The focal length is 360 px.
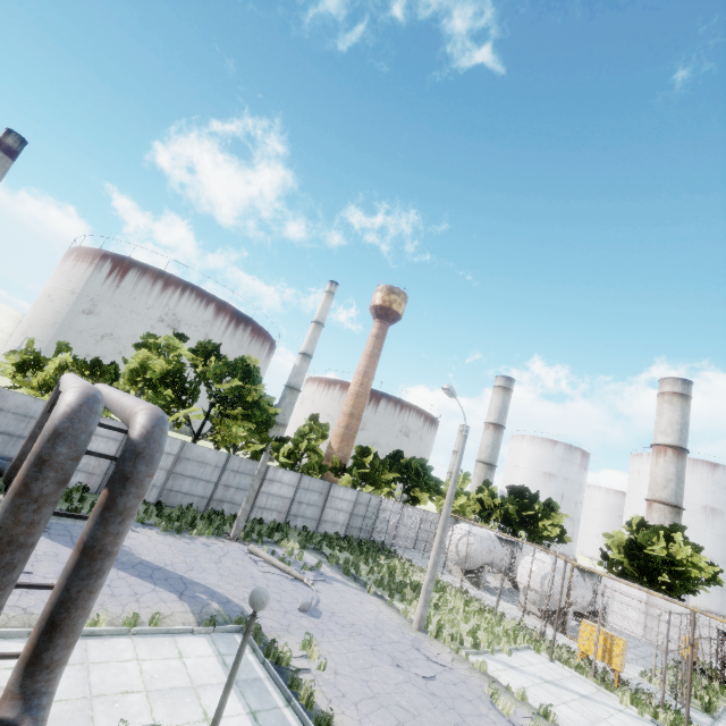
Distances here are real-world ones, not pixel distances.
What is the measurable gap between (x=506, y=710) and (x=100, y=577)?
1242 cm

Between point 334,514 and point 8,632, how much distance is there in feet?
73.1

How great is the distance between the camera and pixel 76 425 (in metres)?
5.15

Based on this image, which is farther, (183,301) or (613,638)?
(183,301)

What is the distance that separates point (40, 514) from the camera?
15.9 feet

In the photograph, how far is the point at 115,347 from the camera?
72312 millimetres

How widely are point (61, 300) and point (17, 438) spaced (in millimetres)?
75739

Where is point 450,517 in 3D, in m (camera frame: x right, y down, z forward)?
(9.26, 16.30, 38.22)

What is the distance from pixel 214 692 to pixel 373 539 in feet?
73.6

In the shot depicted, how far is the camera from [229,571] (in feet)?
48.7

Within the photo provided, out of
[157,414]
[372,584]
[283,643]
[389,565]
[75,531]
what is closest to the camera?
[157,414]

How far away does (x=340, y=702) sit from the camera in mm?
9102

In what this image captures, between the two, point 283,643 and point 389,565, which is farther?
point 389,565

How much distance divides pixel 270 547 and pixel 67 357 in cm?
1537

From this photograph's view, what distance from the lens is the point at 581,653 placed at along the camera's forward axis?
58.8 ft

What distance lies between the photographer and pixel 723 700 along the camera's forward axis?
2022 cm

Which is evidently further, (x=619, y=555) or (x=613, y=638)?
(x=619, y=555)

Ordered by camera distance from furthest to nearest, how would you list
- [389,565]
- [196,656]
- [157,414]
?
[389,565] → [196,656] → [157,414]

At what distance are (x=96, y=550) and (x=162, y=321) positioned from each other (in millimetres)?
81477

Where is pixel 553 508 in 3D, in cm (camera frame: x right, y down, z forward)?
(2104, 1614, 4019)

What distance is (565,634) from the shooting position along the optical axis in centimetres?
1844

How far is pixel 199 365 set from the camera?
24.3m

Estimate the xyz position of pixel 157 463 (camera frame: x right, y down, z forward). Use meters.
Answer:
(-3.29, 1.60, 5.80)
